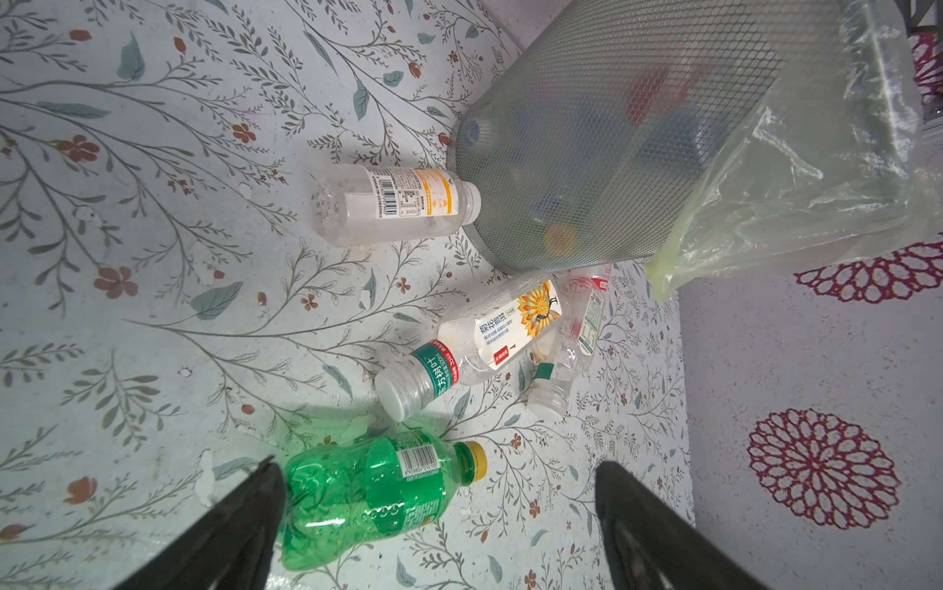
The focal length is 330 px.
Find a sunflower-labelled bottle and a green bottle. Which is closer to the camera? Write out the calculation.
Sunflower-labelled bottle: pixel (489, 330), depth ≈ 28.5 cm
Green bottle: pixel (368, 490), depth ≈ 20.9 cm
Compare the depths: 20.9 < 28.5
Closer to the camera: green bottle
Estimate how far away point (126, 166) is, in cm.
20.4
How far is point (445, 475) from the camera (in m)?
0.24
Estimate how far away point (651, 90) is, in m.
0.21
